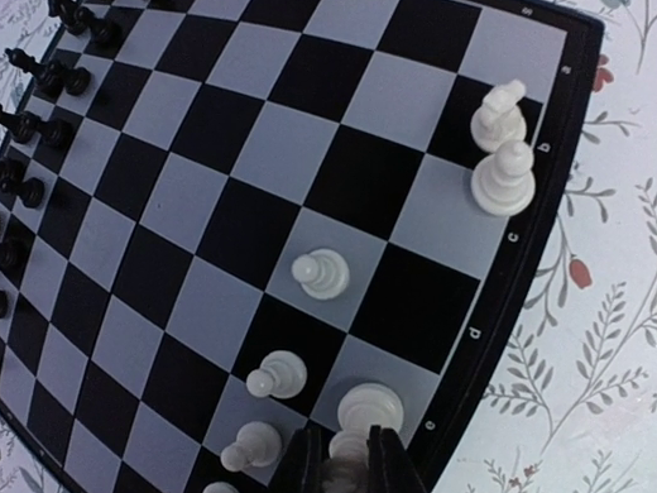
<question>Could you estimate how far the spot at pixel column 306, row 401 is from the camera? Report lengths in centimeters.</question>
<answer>13.4 cm</answer>
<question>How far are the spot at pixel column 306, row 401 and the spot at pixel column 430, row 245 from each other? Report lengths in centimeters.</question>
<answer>6.4 cm</answer>
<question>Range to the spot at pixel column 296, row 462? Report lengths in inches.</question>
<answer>3.0 in</answer>
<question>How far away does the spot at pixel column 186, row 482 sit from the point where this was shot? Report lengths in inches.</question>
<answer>5.6 in</answer>
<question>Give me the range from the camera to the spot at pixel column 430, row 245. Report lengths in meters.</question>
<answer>0.130 m</answer>
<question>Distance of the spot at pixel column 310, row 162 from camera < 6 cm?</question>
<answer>no</answer>
